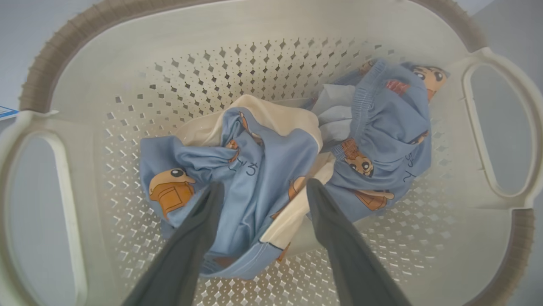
how far away is the clothes located at (x=254, y=170) from the camera in this shot
(in meters) -> 0.156
Find the distance between the spot at (x=114, y=261) and the camera. (in meters) -> 0.132
Let me know the depth of the spot at (x=124, y=49). (in meters) -> 0.125
What's the distance between the clothes located at (x=254, y=170) and the spot at (x=421, y=226)? (in meters) -> 0.166
I want to know how far the spot at (x=109, y=47) is from the camera. (in meters) -> 0.122
i need the depth for the spot at (x=416, y=220)
(in meters) -> 0.198
0.1m — is the spot at (x=439, y=51) closer than that to the camera? -> No.
